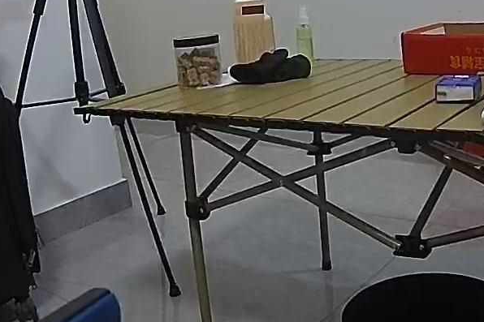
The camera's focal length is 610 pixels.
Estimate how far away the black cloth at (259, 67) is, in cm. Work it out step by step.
Actual span ≈ 15.1 cm
Opposite edges: (229, 71), (311, 61)
Span in pixels = √((311 − 229)² + (71 − 61)²) = 83 px
Depth = focal length × actual span / span in pixels = 610 × 15.1 / 83 = 111.0 cm
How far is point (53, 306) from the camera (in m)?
1.316
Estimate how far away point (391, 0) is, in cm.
239.6
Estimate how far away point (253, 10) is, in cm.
123.4
